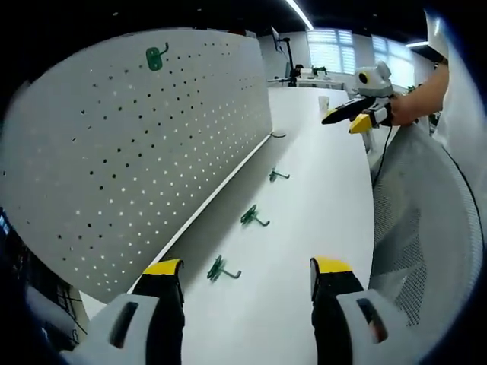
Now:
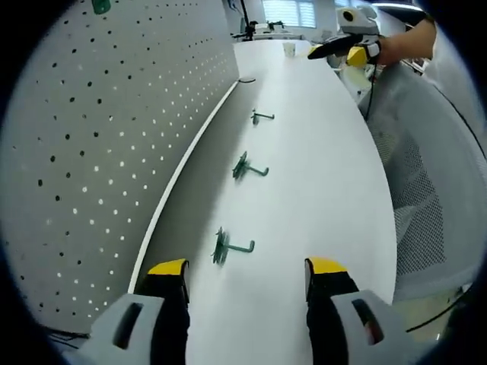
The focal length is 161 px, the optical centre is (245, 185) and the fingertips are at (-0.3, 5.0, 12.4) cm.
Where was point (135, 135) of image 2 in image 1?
[168, 164]
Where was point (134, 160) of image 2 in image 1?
[164, 182]
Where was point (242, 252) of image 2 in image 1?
[230, 277]
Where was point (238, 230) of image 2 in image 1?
[234, 262]
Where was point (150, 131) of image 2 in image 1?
[181, 164]
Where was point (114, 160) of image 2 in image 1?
[149, 177]
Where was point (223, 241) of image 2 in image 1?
[219, 265]
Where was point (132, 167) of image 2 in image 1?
[162, 187]
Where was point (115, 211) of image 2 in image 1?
[140, 213]
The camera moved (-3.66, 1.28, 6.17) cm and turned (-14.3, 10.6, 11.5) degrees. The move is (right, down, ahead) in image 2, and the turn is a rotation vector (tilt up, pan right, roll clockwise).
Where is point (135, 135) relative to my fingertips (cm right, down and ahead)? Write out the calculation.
In image 1: (168, 164)
Lens distortion: too large to triangulate
Depth by eye ≈ 16.0 cm
Right of the camera ≈ -13.9 cm
Down from the camera ≈ -6.2 cm
From the fingertips = (right, down, depth) - fingertips = (-13.9, -6.2, 16.0) - (-0.3, 5.0, 12.4) = (-13.6, -11.2, 3.6) cm
Between the fingers? no
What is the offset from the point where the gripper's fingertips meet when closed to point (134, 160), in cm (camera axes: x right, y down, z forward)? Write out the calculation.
In image 1: (164, 182)
Lens distortion: too large to triangulate
Depth by eye ≈ 16.7 cm
Right of the camera ≈ -14.1 cm
Down from the camera ≈ -3.1 cm
From the fingertips = (right, down, depth) - fingertips = (-14.1, -3.1, 16.7) - (-0.3, 5.0, 12.4) = (-13.8, -8.1, 4.3) cm
Between the fingers? no
